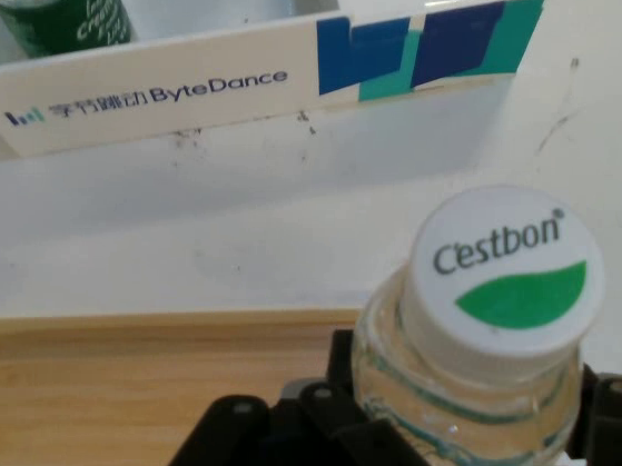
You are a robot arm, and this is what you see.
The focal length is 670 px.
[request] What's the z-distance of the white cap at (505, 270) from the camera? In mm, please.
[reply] 117 mm
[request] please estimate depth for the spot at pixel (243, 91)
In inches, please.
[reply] 15.0 in
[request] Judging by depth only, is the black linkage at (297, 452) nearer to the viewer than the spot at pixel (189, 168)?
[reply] yep
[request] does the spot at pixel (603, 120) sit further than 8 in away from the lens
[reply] yep
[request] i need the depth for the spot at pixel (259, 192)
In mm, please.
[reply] 392 mm
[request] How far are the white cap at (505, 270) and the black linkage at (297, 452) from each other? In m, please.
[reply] 0.053 m
